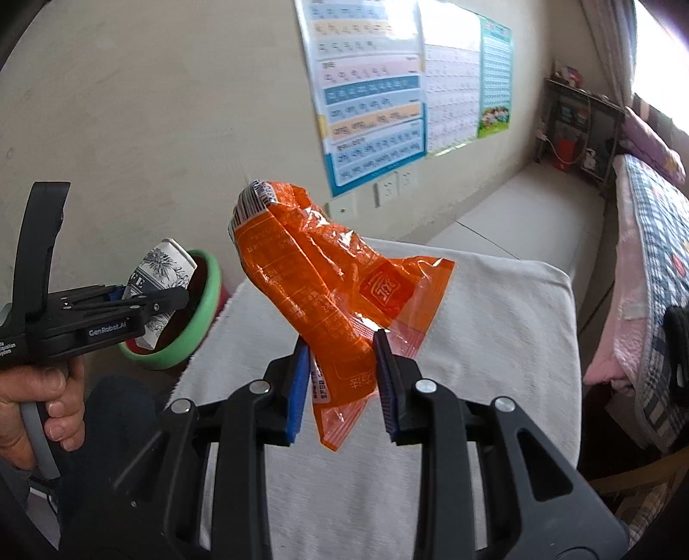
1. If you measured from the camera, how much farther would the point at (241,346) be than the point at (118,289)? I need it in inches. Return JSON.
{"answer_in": 6.8}
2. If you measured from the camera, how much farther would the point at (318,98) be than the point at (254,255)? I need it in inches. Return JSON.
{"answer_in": 15.3}
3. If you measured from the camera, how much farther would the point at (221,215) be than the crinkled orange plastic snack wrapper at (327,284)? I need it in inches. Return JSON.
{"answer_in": 15.8}
